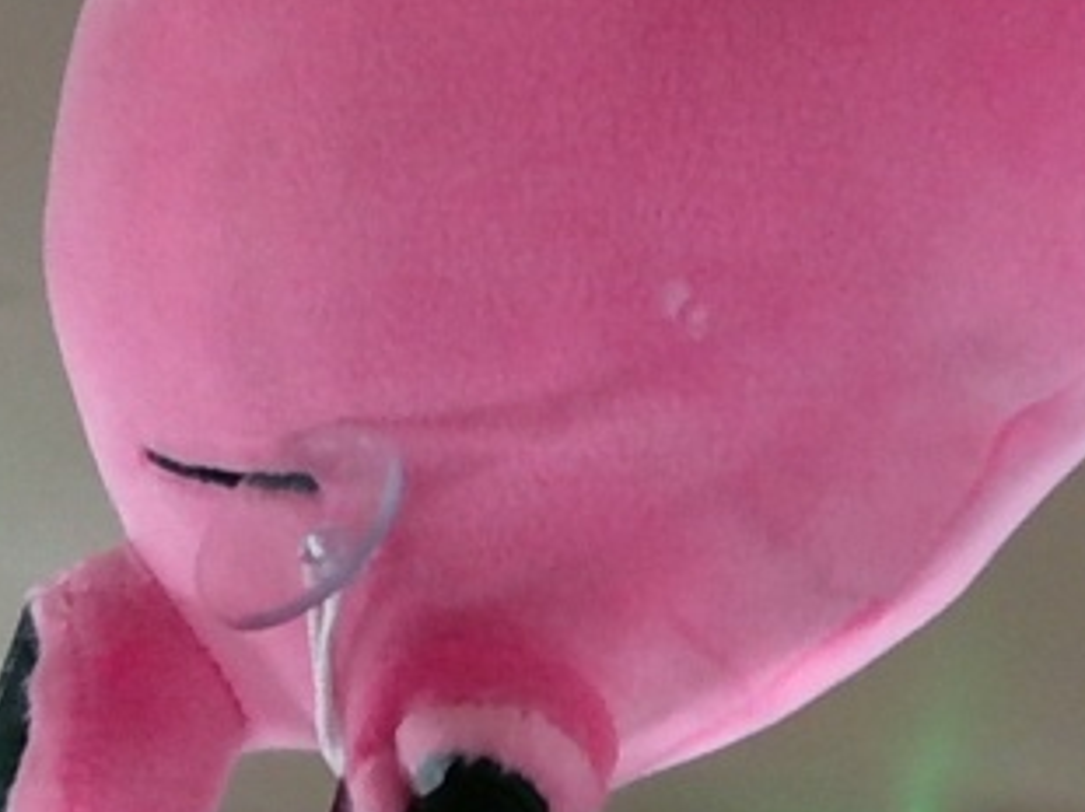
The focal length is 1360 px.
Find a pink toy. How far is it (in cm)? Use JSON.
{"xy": [673, 110], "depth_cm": 15.6}
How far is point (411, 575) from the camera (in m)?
0.16
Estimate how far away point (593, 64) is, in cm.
15.6
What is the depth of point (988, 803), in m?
0.52
